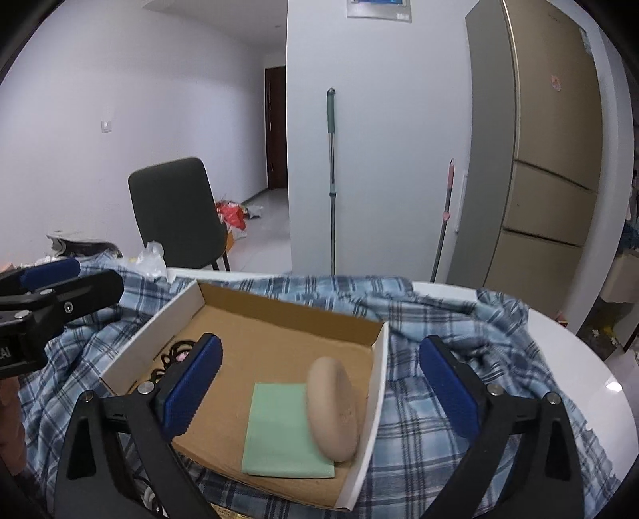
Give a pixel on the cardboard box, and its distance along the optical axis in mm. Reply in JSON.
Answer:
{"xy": [280, 315], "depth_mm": 276}

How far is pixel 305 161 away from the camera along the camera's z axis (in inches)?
47.07

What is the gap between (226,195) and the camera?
9.267ft

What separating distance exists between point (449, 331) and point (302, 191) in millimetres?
1162

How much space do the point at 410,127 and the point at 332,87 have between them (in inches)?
17.08

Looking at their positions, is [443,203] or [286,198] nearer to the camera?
[443,203]

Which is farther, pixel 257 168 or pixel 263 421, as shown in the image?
pixel 257 168

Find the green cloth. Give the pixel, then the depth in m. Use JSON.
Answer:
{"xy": [286, 433], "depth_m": 0.168}

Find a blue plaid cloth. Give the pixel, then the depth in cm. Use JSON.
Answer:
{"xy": [439, 319], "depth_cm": 26.5}

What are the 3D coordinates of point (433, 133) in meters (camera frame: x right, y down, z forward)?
(0.570, -0.657, 0.984)

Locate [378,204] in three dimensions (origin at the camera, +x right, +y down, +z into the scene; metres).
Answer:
(0.311, -0.326, 1.227)

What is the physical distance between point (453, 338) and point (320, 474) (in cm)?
19.4

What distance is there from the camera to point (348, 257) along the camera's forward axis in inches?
55.50

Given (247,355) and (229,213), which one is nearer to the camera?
(247,355)

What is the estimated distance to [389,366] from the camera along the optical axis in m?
0.232

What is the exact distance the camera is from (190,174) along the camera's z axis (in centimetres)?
84.0

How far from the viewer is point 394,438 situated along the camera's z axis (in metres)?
0.166

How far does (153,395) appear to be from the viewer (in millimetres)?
61

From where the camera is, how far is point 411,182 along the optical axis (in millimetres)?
1133

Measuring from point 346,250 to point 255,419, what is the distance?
4.108ft
